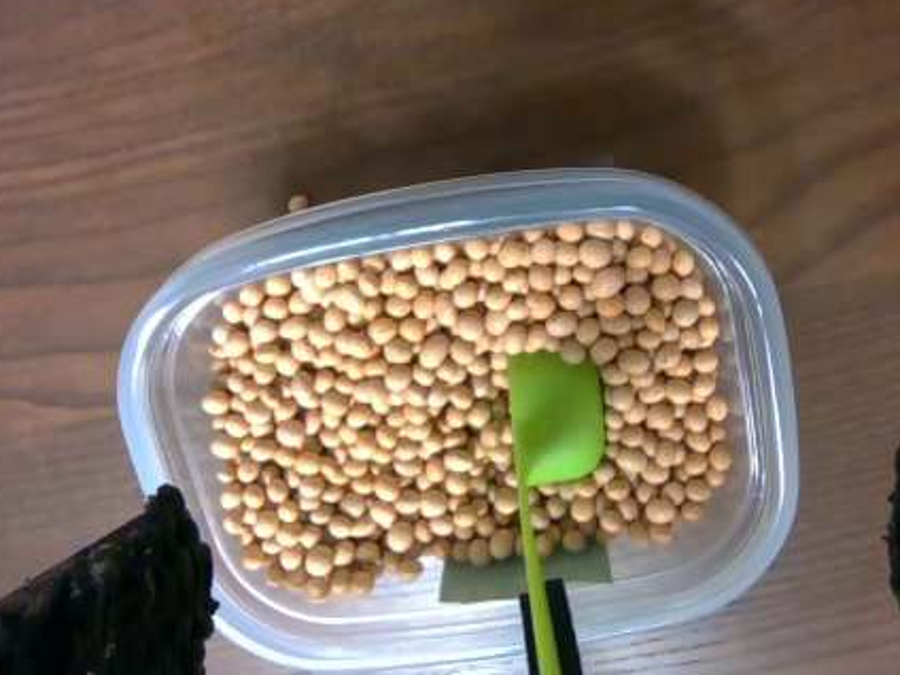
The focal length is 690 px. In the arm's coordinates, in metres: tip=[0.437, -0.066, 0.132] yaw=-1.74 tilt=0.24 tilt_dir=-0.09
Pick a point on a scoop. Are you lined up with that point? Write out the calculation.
Scoop: pixel (555, 387)
Where the gripper would land: (529, 367)
Error right in the image ≈ 0.006 m
Error up in the image ≈ -0.005 m
Image right, in the arm's axes = (cos(yaw), sin(yaw)) = (cos(-1.74), sin(-1.74)) = (-0.168, -0.986)
Image up, in the arm's axes = (-sin(yaw), cos(yaw)) = (0.986, -0.168)
Move = error right × image right + error up × image up = 0.006 × (-0.168, -0.986) + (-0.005) × (0.986, -0.168) = (-0.006, -0.005) m
New position = tip + move = (0.437, -0.066) + (-0.006, -0.005) = (0.431, -0.071) m
Distance to move = √((-0.006)² + (-0.005)²) = 0.008 m
Lined up (within 0.02 m)? 0.008 < 0.02, so yes
